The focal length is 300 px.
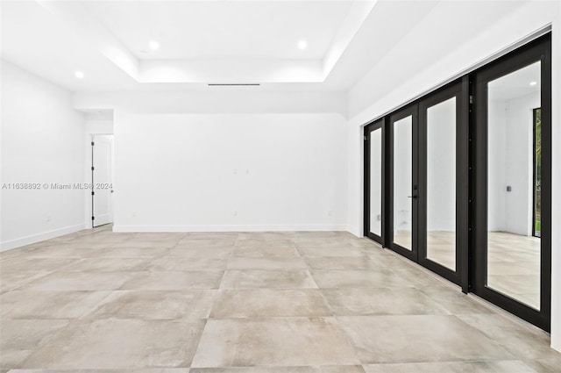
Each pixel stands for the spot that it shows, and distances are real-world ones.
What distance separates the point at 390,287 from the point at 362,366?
1776 millimetres

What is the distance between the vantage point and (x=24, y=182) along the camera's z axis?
6363 mm

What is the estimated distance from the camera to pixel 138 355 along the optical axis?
2211 millimetres

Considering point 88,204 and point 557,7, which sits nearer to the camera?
point 557,7

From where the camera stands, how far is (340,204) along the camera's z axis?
810 centimetres

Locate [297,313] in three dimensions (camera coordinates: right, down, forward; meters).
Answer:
(0.17, 1.24, 2.94)

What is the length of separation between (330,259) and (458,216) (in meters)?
2.12

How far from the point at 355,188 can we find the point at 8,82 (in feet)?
25.3

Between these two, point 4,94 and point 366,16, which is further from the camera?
point 4,94

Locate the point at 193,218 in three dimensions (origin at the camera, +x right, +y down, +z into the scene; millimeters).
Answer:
(-2340, 870, 8055)

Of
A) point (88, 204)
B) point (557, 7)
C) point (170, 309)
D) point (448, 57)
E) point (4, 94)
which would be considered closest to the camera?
point (557, 7)

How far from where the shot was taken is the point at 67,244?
6410 mm

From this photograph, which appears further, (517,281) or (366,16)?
(366,16)

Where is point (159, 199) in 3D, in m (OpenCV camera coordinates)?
(-3.24, 0.35, 8.02)

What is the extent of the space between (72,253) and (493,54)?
7.04 metres

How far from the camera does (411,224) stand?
4.95m

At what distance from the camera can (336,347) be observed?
234 centimetres

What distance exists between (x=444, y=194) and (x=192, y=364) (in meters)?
3.71

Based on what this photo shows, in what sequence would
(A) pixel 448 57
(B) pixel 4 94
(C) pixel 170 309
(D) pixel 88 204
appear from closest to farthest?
(C) pixel 170 309 → (A) pixel 448 57 → (B) pixel 4 94 → (D) pixel 88 204

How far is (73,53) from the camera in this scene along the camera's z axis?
5.63 metres

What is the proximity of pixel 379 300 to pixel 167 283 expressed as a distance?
2595mm

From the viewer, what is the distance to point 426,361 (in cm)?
215

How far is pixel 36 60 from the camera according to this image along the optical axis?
19.2 feet
